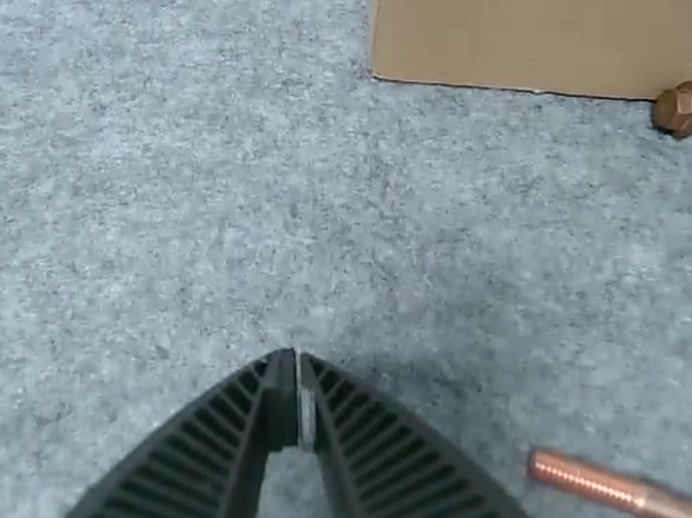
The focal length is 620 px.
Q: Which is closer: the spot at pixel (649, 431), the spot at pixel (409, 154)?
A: spot at pixel (649, 431)
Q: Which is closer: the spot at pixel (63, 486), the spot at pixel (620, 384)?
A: spot at pixel (63, 486)
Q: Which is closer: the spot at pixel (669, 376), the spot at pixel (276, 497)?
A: spot at pixel (276, 497)
